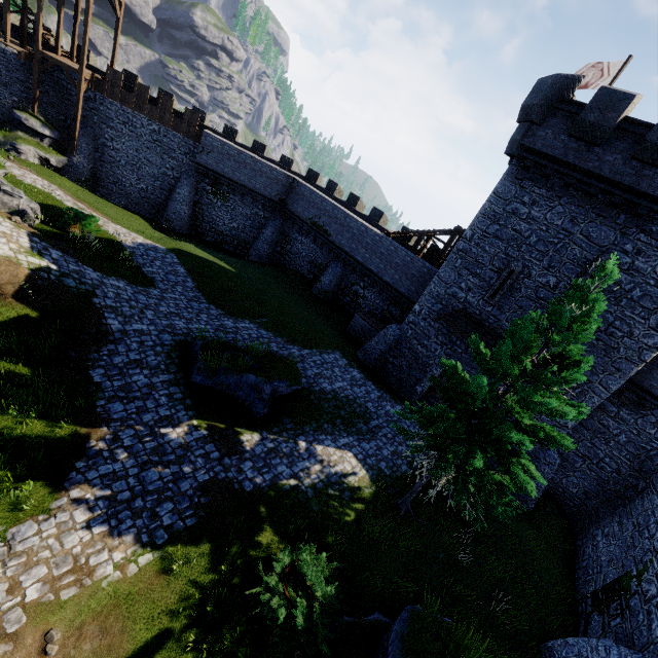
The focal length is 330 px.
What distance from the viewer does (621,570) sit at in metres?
13.1

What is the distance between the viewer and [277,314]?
21.1 meters

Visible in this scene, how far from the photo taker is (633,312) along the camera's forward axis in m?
14.0

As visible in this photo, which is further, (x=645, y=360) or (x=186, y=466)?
(x=645, y=360)

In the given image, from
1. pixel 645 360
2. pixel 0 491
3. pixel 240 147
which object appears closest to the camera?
pixel 0 491

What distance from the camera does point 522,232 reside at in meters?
16.2

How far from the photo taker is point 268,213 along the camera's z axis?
3086 centimetres

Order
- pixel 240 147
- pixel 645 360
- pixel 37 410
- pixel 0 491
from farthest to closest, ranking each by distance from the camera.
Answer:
pixel 240 147, pixel 645 360, pixel 37 410, pixel 0 491

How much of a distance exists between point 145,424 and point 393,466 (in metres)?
10.2

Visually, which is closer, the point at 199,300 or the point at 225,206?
the point at 199,300

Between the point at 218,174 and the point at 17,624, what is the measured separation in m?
29.7

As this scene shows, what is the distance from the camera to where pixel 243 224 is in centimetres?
3131

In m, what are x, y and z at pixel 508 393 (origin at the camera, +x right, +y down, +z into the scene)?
(5.49, 1.97, 10.06)

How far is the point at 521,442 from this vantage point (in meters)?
8.59

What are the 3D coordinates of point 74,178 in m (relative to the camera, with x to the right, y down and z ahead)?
(-21.35, -12.64, 27.61)

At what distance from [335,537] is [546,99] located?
19665mm

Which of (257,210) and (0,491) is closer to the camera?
(0,491)

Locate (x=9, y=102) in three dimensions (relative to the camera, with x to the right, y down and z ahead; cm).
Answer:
(-2424, -1722, 2498)

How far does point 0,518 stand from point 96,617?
319cm

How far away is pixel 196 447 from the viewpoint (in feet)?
36.1

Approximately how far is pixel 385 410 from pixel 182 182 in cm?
2583

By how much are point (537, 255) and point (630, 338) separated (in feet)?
17.1

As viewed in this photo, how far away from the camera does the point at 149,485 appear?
9.42 m
